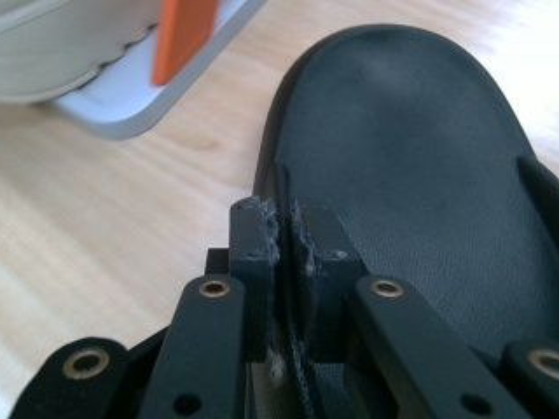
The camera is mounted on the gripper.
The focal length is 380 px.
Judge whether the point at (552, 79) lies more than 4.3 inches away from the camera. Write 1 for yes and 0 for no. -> 1
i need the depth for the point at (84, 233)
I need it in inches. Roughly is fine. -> about 6 inches
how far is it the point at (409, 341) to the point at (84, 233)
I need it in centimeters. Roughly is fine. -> about 14 centimeters
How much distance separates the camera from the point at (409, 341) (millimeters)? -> about 58 millimeters
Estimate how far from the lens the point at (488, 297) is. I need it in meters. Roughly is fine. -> about 0.12 meters
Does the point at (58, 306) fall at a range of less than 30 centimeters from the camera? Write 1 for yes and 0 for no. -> 1
